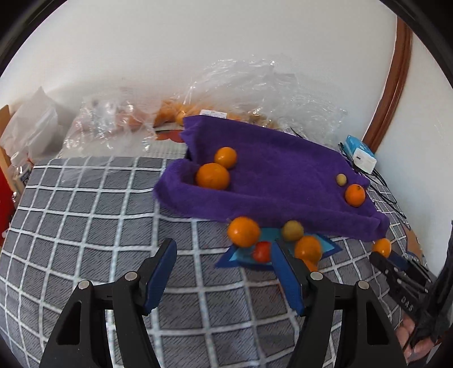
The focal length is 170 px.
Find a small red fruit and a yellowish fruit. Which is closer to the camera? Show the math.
Small red fruit: at (262, 251), depth ≈ 16.0 cm
Yellowish fruit: at (293, 230), depth ≈ 18.1 cm
Depths: 16.0 < 18.1
Closer to the camera: small red fruit
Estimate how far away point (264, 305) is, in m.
0.135
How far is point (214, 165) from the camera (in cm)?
21.0
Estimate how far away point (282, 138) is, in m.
0.330
